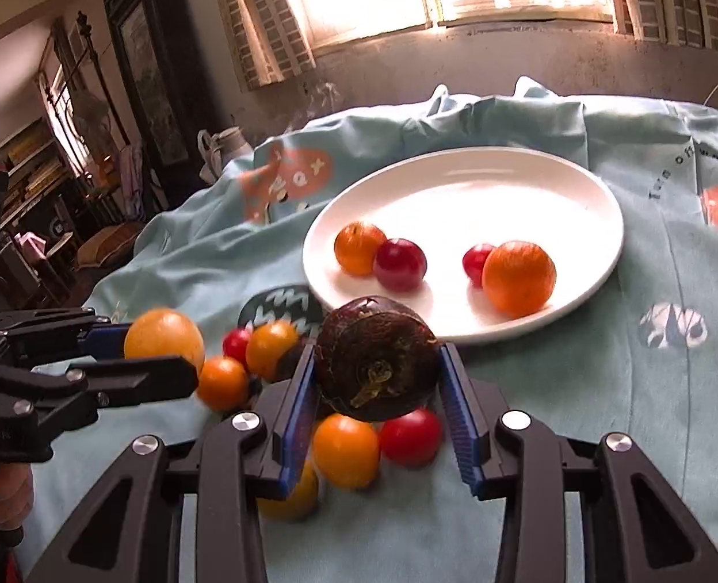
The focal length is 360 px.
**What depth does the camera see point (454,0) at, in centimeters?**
73.4

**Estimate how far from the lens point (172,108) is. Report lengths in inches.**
51.2

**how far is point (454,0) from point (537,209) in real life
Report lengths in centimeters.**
89.7

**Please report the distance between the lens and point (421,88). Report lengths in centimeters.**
99.6

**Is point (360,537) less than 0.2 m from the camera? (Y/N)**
Y.

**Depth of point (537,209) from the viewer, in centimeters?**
27.4

